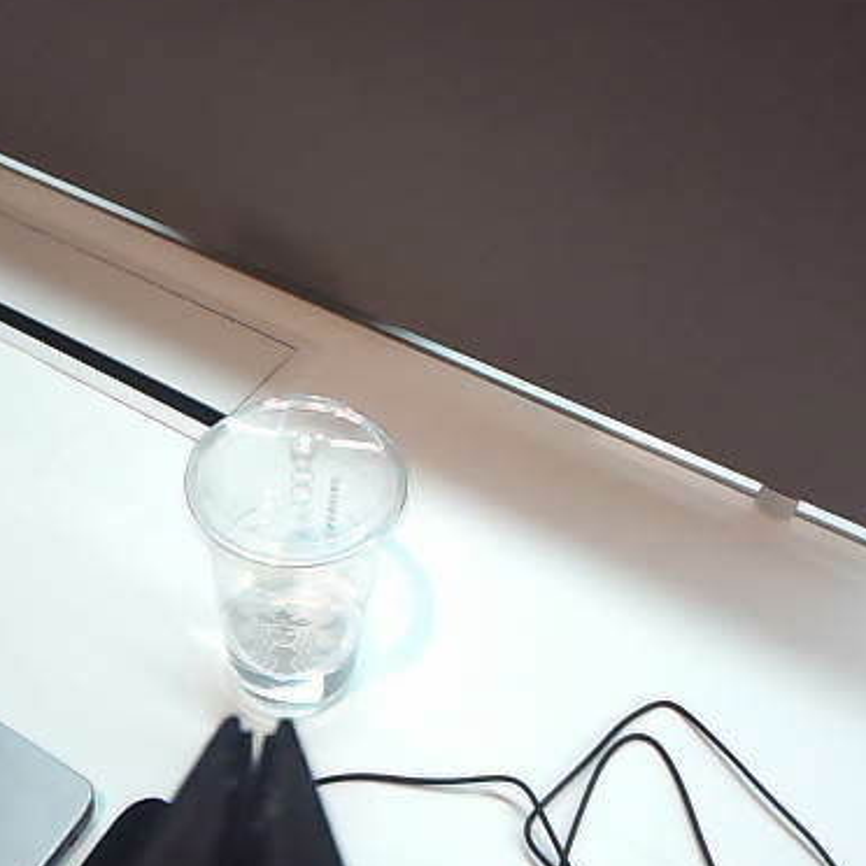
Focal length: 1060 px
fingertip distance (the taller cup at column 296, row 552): 13.2 in
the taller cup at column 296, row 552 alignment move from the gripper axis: left by 0.9 in; down by 8.3 in
